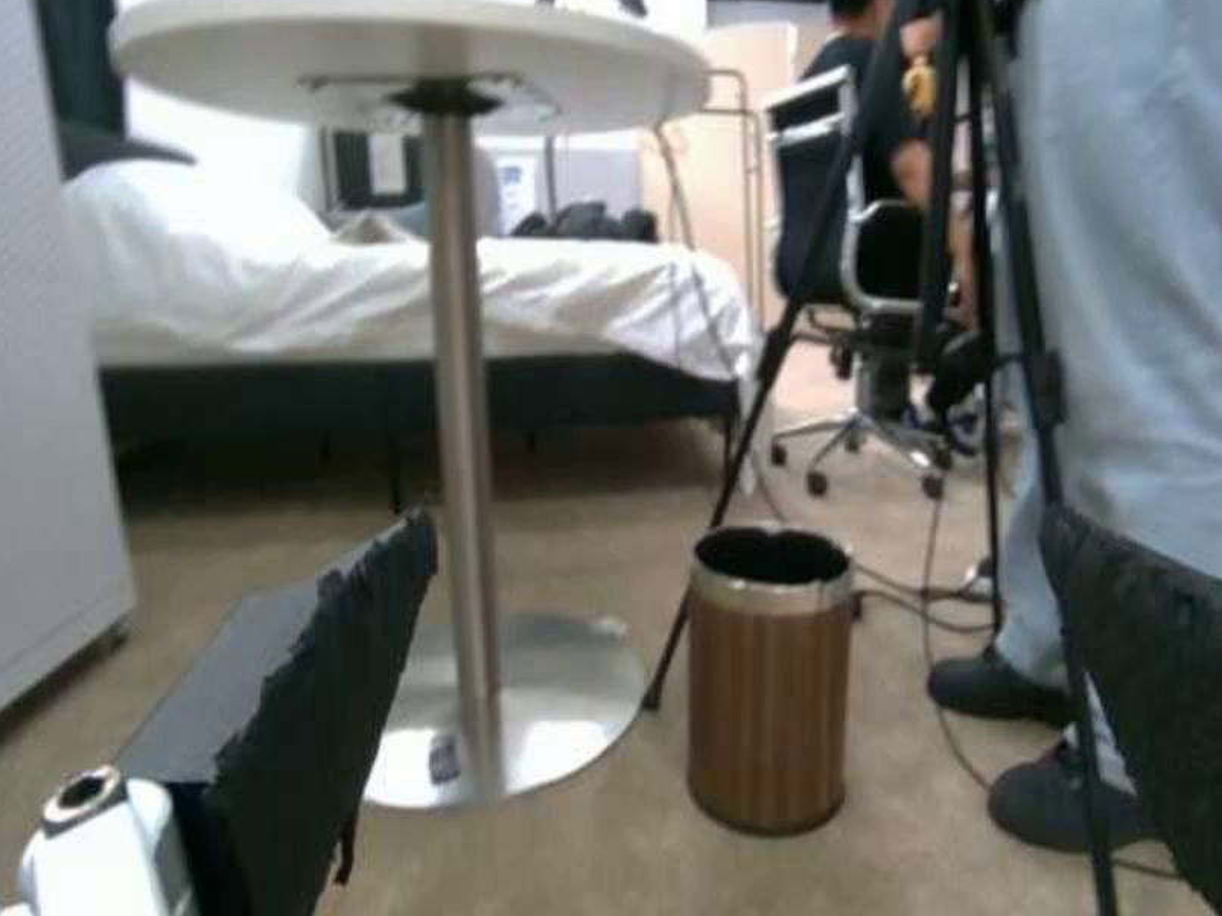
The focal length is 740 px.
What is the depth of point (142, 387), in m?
1.996
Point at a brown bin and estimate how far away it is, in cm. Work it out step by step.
Pixel: (754, 658)
Opposite edges: (690, 680), (847, 682)
Size in pixels = √((847 - 690)² + (682 - 680)²) = 157 px
True size ≈ 19.1 cm
Depth = focal length · true size / size in pixels = 740 · 19.1 / 157 = 90.0 cm
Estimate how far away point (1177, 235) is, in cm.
81.5
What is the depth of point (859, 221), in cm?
201.7
